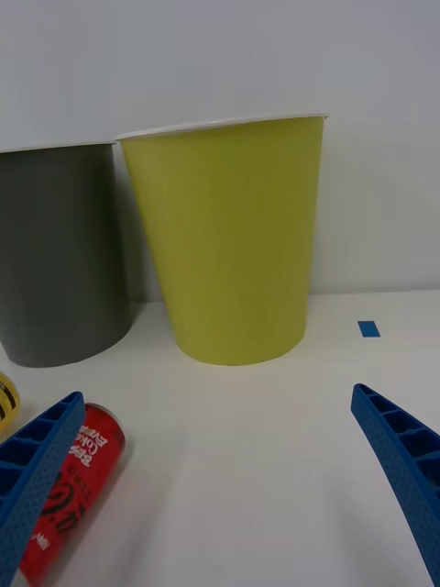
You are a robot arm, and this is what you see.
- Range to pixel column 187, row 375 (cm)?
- Maybe 37.0 cm.
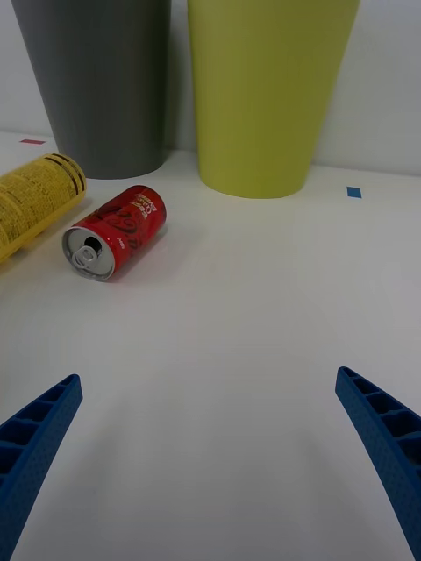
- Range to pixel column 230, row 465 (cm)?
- Maybe 18.5 cm.
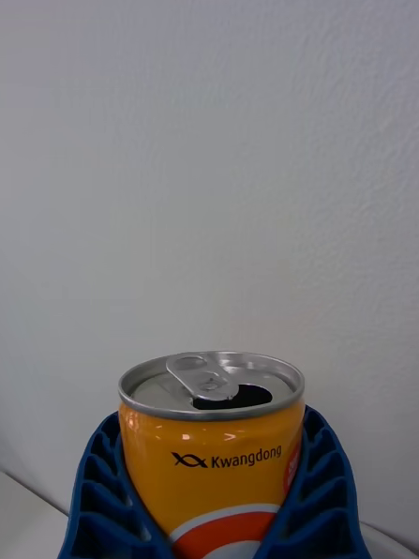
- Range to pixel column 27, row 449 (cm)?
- Maybe 51.7 cm.
